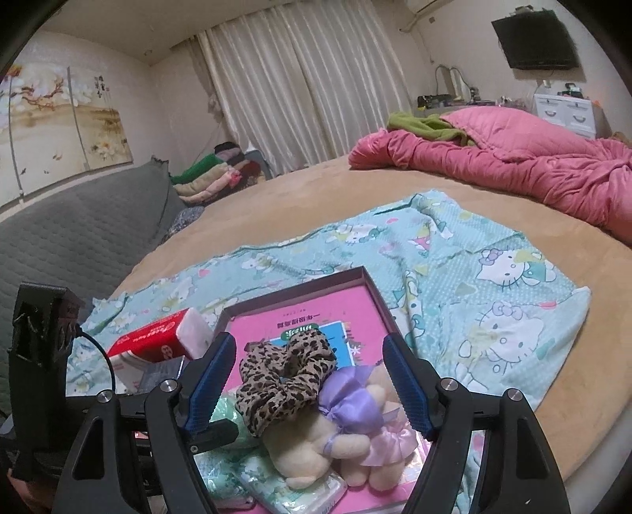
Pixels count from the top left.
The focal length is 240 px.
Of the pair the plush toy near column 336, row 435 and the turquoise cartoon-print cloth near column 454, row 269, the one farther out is the turquoise cartoon-print cloth.
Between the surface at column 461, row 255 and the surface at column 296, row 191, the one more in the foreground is the surface at column 461, row 255.
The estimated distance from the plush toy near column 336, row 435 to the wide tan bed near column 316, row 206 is 71.5 cm.
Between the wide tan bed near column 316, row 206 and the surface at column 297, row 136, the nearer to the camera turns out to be the wide tan bed near column 316, row 206.
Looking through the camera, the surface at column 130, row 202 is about 114.6 cm away.
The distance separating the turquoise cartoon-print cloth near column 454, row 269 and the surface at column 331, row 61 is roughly 301.7 cm.
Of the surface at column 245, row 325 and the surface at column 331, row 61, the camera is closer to the surface at column 245, row 325.
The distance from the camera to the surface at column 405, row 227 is 47.4 cm.
